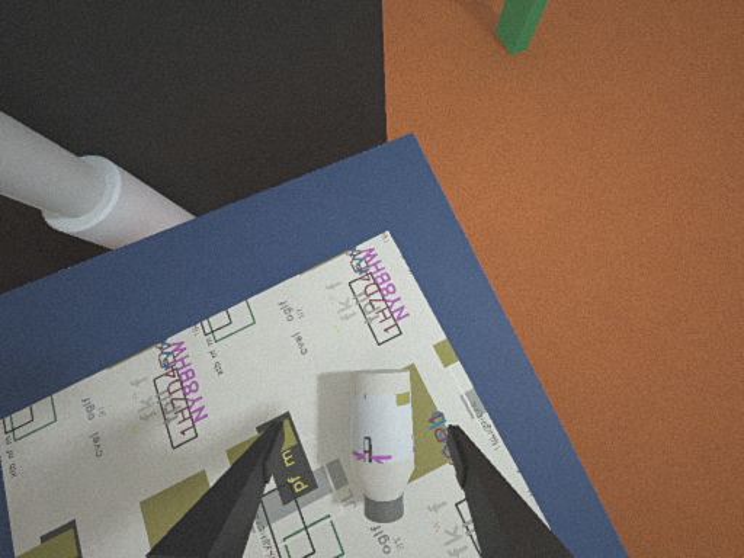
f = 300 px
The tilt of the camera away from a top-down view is 14°.
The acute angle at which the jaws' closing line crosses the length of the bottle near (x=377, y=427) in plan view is 87°.
